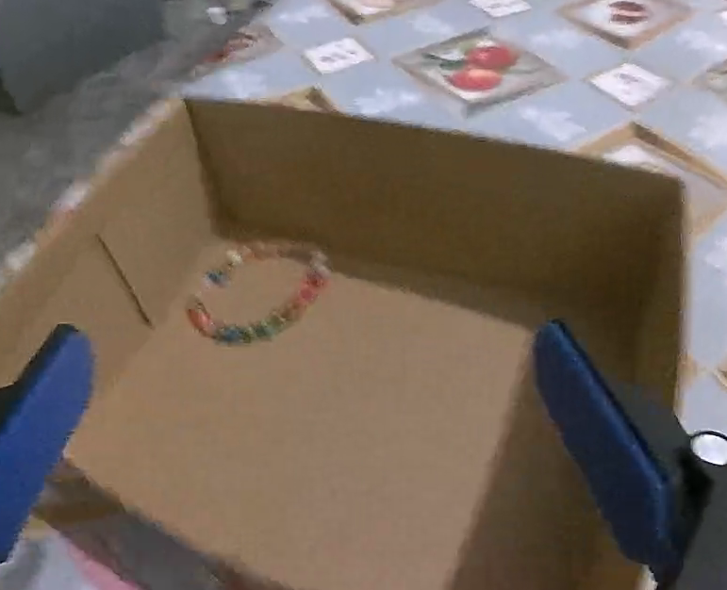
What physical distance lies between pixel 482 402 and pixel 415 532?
0.074 meters

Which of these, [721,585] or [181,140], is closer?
[721,585]

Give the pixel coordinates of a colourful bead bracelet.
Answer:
(259, 298)

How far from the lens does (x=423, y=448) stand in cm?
27.7

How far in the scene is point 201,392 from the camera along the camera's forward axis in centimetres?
30.9

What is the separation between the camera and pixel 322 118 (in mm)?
280

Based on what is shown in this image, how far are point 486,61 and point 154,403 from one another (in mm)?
395

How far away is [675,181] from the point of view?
0.227 m

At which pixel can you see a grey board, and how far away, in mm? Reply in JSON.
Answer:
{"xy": [61, 18], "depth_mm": 1332}

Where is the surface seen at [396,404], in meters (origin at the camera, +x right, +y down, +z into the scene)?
(0.017, 0.057, 0.294)

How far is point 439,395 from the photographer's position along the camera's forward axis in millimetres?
293

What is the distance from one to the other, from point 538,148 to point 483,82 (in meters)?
0.247

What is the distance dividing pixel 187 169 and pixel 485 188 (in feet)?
0.579

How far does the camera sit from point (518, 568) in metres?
0.235

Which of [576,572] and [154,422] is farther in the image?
[154,422]

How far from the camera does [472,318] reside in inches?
12.50

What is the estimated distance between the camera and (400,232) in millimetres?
319

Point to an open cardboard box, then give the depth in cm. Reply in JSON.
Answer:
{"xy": [453, 178], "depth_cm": 27.8}

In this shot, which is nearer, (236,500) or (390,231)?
(236,500)

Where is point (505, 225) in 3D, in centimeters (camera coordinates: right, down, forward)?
(7.2, -3.3, 28.7)
